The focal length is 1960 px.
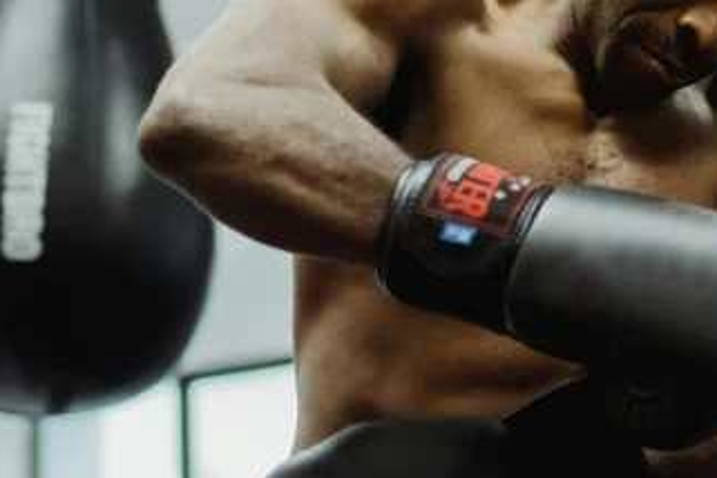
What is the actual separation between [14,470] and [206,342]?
3.70 ft

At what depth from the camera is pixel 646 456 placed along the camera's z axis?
63.5 inches

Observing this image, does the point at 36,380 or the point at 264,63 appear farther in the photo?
the point at 36,380

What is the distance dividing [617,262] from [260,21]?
0.41 m

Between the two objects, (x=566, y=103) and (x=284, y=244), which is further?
(x=566, y=103)

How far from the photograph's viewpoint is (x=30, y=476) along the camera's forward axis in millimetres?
9747

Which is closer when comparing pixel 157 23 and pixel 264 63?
pixel 264 63

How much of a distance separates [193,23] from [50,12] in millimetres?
3278

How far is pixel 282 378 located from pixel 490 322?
26.3ft

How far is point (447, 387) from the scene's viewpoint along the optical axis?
1.66 m

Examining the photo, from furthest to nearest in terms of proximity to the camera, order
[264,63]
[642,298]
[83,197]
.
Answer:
[83,197] → [264,63] → [642,298]

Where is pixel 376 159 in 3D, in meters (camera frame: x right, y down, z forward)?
(0.01, -0.06, 1.46)

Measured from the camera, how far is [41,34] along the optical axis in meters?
3.12

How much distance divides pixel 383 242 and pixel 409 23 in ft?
1.22

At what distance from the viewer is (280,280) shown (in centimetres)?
914

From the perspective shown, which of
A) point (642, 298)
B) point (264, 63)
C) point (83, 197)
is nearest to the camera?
point (642, 298)

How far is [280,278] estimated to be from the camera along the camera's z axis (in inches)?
359

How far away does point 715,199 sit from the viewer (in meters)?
1.78

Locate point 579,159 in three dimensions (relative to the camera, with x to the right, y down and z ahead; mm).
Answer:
(196, -71, 1737)

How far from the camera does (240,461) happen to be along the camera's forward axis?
9.45 m

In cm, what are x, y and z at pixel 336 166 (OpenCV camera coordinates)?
(-2, -5, 145)

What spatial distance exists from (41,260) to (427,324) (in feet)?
4.44

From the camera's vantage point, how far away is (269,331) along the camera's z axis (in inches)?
363
